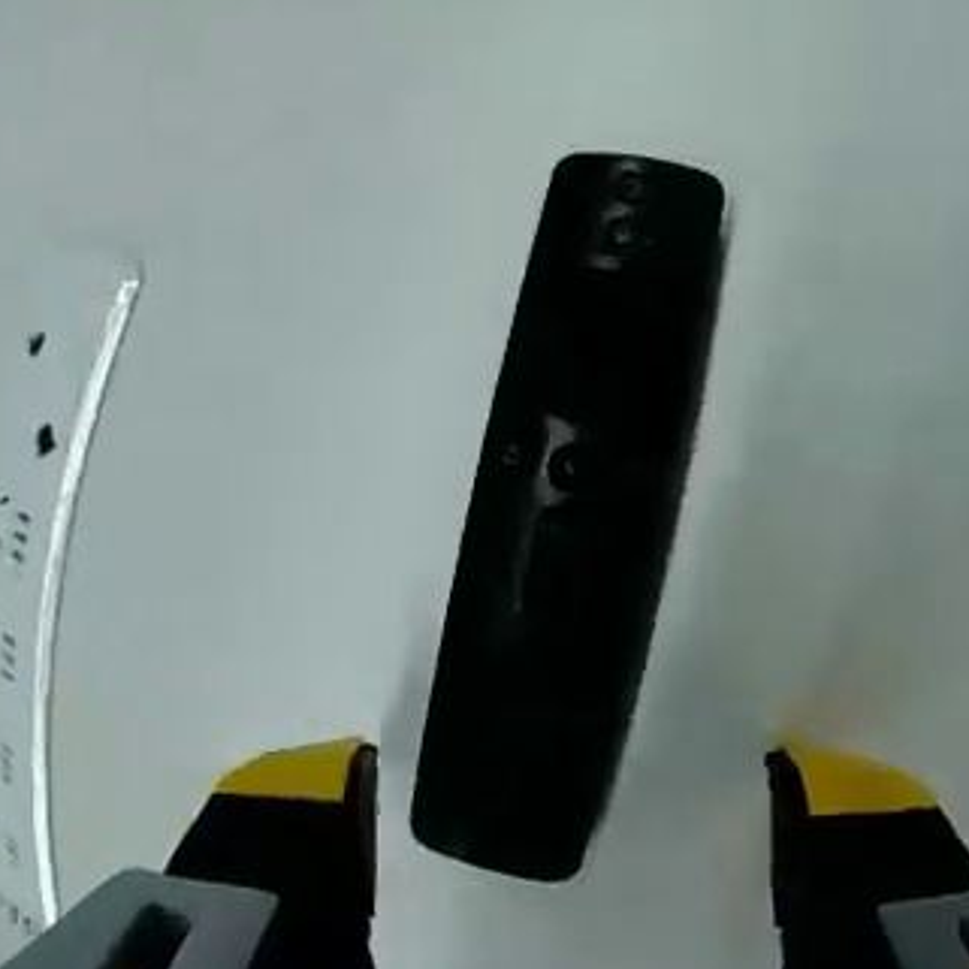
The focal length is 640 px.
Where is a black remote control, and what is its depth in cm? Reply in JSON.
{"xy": [599, 387], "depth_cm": 13.0}
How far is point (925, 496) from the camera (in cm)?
13.3
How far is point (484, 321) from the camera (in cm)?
14.7
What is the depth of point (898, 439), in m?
0.135
